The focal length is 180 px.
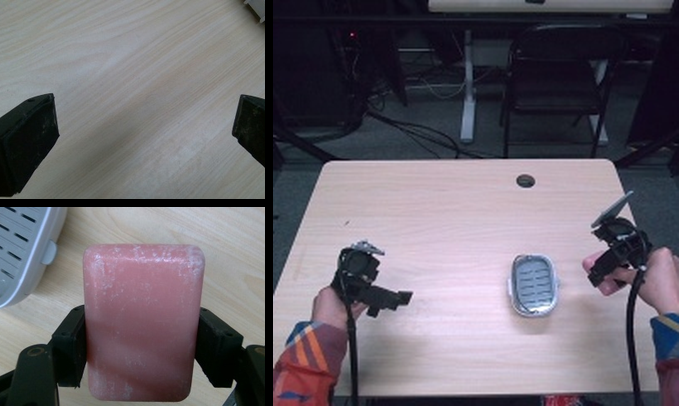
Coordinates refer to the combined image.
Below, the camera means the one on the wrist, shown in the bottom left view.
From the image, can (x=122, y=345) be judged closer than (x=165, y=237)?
Yes

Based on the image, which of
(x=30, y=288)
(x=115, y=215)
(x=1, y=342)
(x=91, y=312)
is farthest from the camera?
(x=1, y=342)

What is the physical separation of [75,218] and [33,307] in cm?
10.5

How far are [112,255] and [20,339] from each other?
19.0cm

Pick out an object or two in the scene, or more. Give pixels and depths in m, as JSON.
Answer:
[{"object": "dish", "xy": [1, 249], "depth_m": 0.150}]

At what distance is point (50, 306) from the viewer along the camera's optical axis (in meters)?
0.19

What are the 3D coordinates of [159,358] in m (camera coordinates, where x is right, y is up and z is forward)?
(0.010, -0.020, 0.071)

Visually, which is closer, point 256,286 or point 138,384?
point 138,384

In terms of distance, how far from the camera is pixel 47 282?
0.19 meters

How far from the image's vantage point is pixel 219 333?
69 mm

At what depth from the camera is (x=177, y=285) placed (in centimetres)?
6.5

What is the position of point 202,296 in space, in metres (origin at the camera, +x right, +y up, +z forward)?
(0.071, 0.011, 0.188)

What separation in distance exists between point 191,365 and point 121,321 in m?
0.03

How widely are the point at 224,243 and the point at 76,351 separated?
0.18 meters

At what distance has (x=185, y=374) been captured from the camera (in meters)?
0.07

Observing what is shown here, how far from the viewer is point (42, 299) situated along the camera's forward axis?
7.48 inches

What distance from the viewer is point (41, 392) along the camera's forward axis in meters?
0.05

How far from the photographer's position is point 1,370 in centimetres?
20.6
